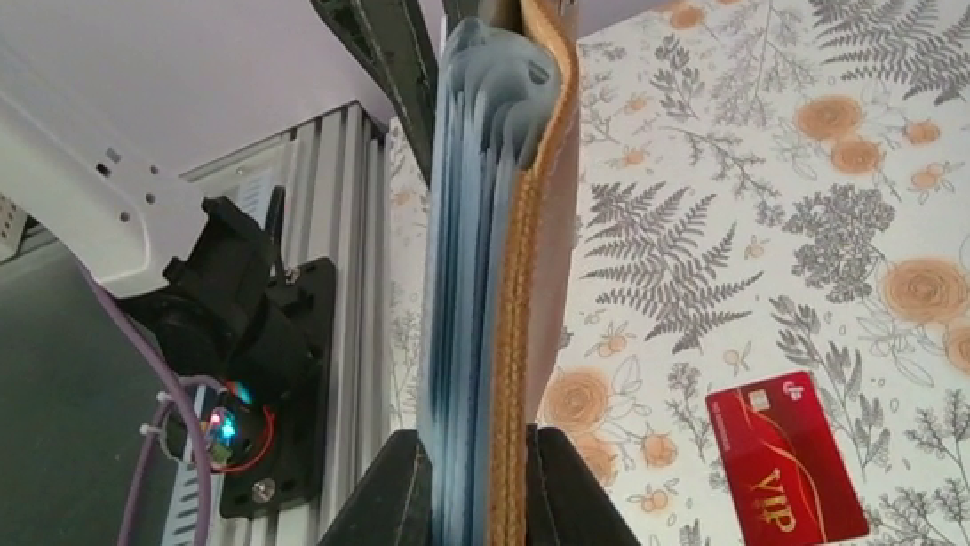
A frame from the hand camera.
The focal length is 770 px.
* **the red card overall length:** 3.2 inches
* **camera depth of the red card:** 14.6 inches
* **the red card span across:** 2.1 inches
